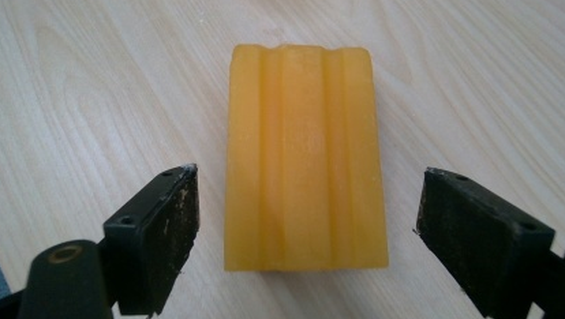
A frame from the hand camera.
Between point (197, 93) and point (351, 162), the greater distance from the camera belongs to point (197, 93).
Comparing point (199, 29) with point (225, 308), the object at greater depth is point (199, 29).
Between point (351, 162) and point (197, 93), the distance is 96 mm.
